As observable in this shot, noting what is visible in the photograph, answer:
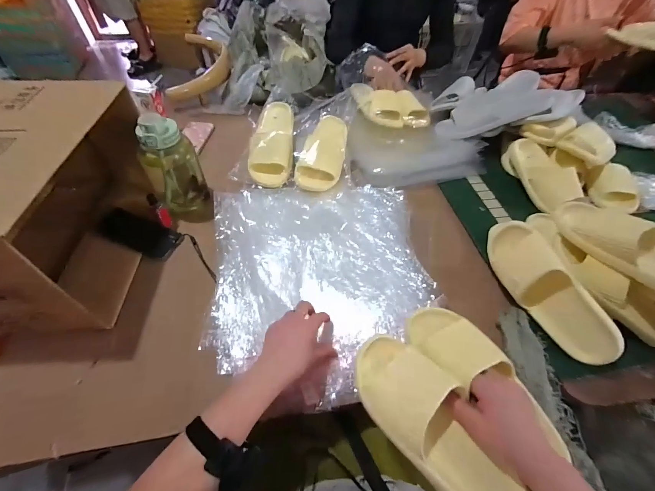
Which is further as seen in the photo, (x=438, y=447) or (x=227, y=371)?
(x=227, y=371)

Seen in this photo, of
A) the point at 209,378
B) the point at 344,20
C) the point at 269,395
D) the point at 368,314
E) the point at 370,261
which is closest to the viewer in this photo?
the point at 269,395

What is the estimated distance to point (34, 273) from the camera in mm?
417

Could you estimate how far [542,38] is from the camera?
3.636ft

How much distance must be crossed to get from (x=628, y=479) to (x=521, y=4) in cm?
157.1

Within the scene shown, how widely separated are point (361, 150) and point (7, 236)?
0.704m

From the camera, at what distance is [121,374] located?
587 mm

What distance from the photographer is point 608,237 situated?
0.517 meters

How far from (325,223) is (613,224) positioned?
20.36 inches

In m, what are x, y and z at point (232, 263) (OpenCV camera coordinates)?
(-0.181, 0.035, 0.584)

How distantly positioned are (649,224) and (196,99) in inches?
48.91

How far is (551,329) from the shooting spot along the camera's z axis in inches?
21.06

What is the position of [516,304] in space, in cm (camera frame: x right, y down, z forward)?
(36.3, 11.4, 58.2)

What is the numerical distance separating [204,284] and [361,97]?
67.4cm

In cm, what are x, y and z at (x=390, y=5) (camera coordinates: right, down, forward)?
(22.8, -86.7, 109.1)

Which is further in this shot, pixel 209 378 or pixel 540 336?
pixel 209 378

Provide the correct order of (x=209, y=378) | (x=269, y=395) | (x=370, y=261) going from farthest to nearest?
(x=209, y=378), (x=370, y=261), (x=269, y=395)

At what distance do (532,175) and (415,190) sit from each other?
0.969 feet

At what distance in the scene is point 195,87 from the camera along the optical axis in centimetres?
106.6

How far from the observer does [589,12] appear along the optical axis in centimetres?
115.7

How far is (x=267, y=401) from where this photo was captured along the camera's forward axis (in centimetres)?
40.6

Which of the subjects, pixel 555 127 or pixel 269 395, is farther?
pixel 555 127

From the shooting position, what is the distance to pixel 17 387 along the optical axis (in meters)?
0.480
